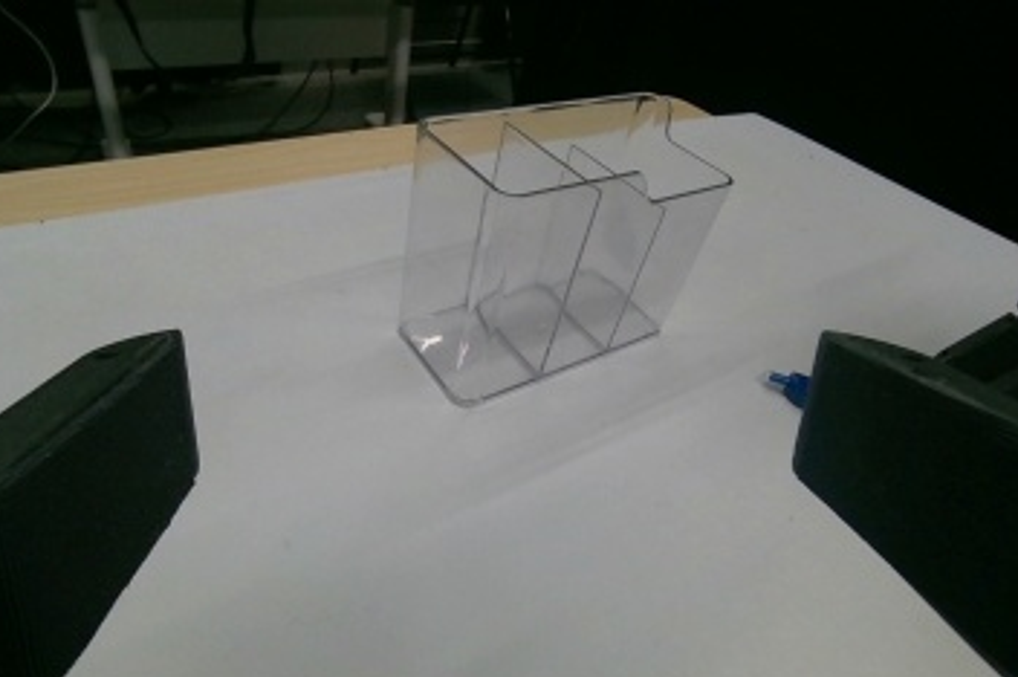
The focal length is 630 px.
Compute the depth of the organizer in camera coordinates. Report lengths in millimeters. A rough figure will do. Number only.

213

Set the gripper width for the organizer: how wide is it? Report lengths in millimeters. A rough figure will do. Number only.

133

